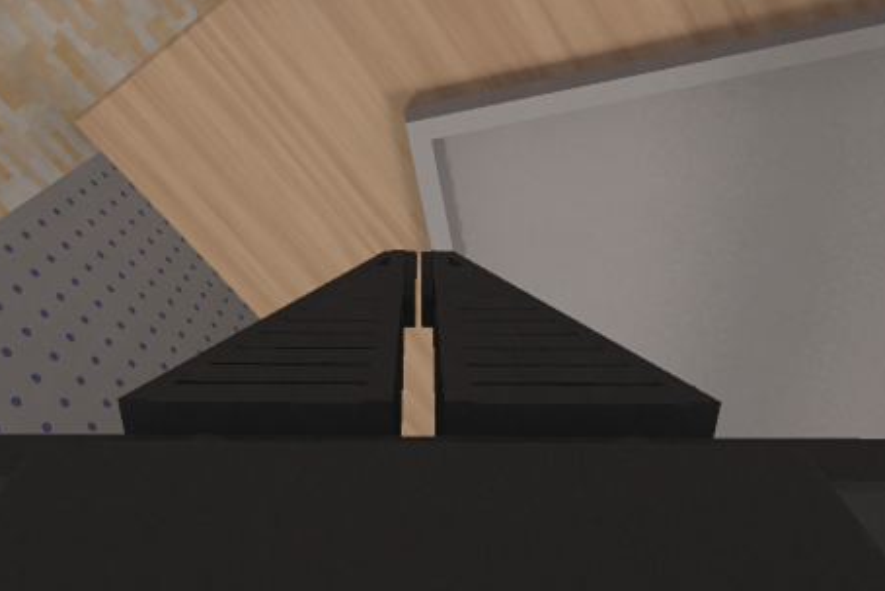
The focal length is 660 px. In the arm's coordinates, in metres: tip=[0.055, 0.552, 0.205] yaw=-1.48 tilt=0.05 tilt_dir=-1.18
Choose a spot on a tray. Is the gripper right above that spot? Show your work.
Tray: pixel (710, 215)
Where the gripper would land: (402, 98)
Offset right in the picture ≈ 0.125 m
Offset up in the picture ≈ -0.048 m
Picture right, in the arm's axes = (cos(yaw), sin(yaw)) = (cos(-1.48), sin(-1.48)) = (0.091, -0.996)
Picture up, in the arm's axes = (-sin(yaw), cos(yaw)) = (0.996, 0.091)
Move = offset right × picture right + offset up × picture up = 0.125 × (0.091, -0.996) + (-0.048) × (0.996, 0.091) = (-0.036, -0.129) m
Target = tip + move = (0.055, 0.552) + (-0.036, -0.129) = (0.019, 0.423) m
Length of the move = √((-0.036)² + (-0.129)²) = 0.134 m
Lined up (within 0.02 m)? 0.134 ≥ 0.02, so no
